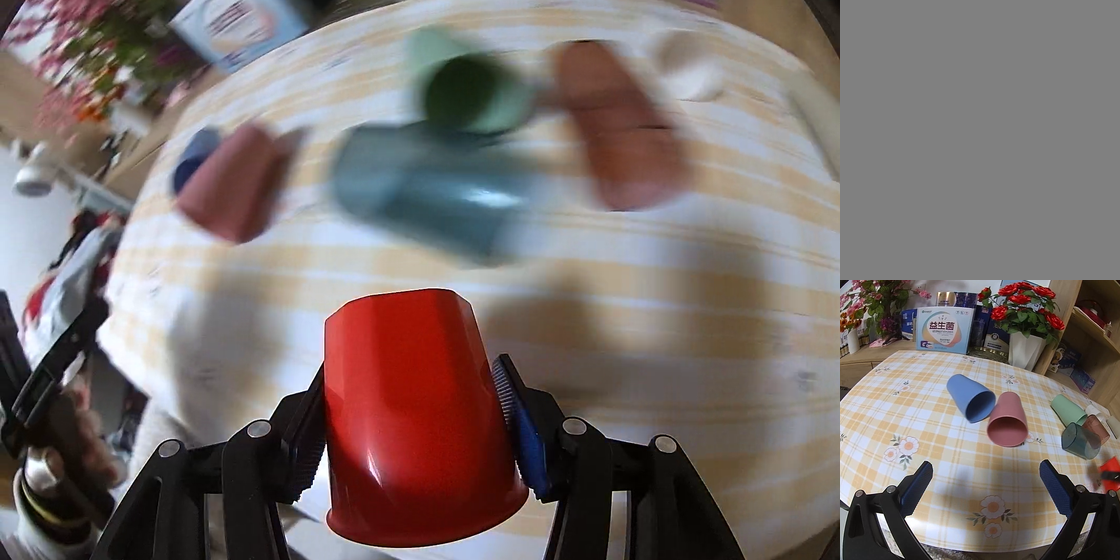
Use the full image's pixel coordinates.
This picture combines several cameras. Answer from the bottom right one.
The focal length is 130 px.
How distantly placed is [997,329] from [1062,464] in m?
0.720

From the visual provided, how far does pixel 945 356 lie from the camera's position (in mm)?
467

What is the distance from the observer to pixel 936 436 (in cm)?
23.0

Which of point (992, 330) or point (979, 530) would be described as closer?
point (979, 530)

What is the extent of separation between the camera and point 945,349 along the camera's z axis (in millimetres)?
564

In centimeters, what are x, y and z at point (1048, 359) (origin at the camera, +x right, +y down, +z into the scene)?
(28.0, -25.4, 45.8)

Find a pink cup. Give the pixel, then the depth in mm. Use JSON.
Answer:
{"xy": [1008, 422], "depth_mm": 268}

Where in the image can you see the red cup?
[1110,464]

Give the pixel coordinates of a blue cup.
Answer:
[971,398]

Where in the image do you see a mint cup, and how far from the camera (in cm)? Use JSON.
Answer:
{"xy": [1068, 409], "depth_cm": 29.7}

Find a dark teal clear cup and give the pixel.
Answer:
(1080,441)

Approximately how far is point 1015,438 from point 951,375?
10.45 inches

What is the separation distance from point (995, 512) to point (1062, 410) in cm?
30.4

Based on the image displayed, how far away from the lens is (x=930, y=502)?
15.3 cm

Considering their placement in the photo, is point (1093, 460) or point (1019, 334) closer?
point (1093, 460)

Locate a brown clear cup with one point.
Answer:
(1096,426)

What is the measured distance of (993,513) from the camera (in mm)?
158

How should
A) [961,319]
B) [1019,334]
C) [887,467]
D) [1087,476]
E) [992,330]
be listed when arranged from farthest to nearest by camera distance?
[992,330] > [961,319] > [1019,334] > [1087,476] > [887,467]

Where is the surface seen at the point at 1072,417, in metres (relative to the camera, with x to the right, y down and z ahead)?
(0.236, -0.008, 0.279)

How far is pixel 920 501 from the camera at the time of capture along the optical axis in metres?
0.150

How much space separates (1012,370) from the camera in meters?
0.492

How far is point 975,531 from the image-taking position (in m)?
0.136

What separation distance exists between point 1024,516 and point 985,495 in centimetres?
7.3
